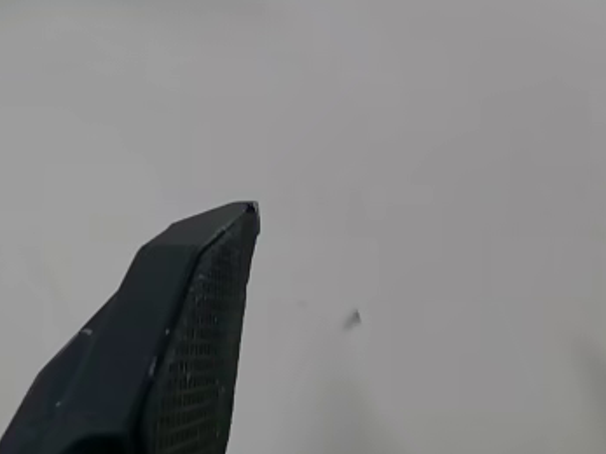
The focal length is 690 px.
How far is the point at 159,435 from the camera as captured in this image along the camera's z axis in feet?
0.215

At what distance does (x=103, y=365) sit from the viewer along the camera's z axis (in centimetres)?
6.6

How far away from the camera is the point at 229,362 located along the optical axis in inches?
3.46

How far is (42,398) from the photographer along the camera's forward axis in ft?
0.214

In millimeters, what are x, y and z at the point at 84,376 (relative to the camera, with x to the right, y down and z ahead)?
(-19, 13, 66)

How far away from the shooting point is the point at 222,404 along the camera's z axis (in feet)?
0.278

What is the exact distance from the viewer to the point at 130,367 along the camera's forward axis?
6.6 cm

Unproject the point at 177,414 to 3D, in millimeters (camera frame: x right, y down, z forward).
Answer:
(-12, 18, 69)

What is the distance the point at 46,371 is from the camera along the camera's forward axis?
0.068 m

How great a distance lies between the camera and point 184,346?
7.1cm

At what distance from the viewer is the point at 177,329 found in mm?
70
